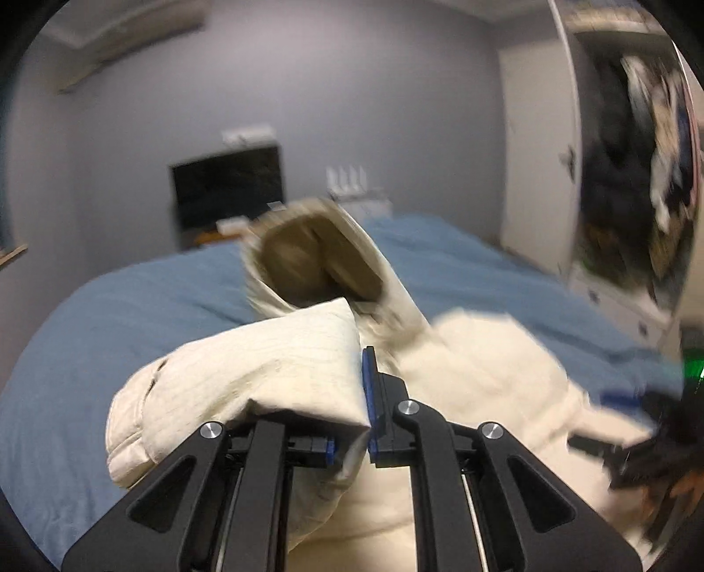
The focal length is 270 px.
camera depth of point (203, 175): 136.8 centimetres
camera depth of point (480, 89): 168.9 centimetres
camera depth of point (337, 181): 173.4 centimetres
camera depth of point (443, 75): 157.8 centimetres
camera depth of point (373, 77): 148.5 centimetres
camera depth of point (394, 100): 159.8 centimetres
